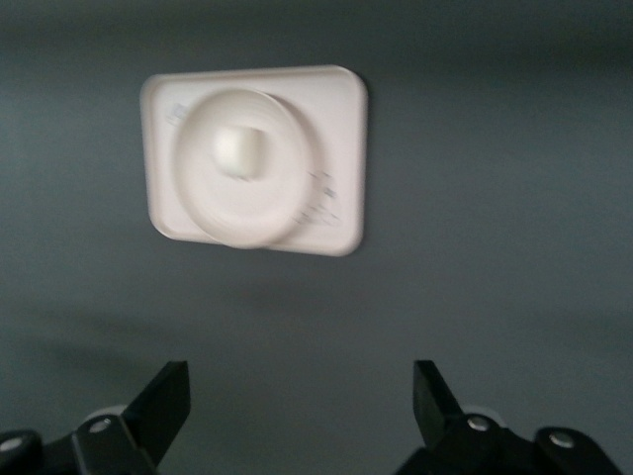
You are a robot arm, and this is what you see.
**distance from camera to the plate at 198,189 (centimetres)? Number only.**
52

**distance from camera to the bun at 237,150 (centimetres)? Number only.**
48

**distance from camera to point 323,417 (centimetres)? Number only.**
54

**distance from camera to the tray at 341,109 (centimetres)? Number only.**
44

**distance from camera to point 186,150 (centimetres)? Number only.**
52

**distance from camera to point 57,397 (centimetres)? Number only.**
70

